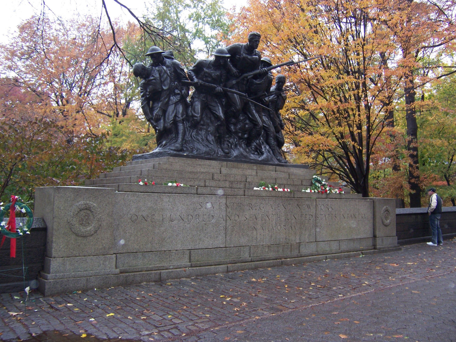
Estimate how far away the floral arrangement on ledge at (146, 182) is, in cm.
775.4
